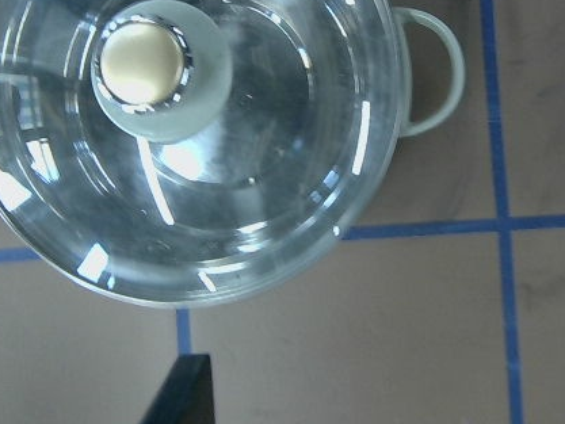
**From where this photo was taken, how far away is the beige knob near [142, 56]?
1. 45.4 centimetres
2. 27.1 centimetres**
2

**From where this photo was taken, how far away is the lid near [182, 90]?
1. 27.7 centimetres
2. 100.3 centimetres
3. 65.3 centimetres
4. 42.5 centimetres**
1

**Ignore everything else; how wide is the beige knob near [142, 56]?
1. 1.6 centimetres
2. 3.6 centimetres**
2

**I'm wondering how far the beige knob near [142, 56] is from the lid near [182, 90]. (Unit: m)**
0.022 metres

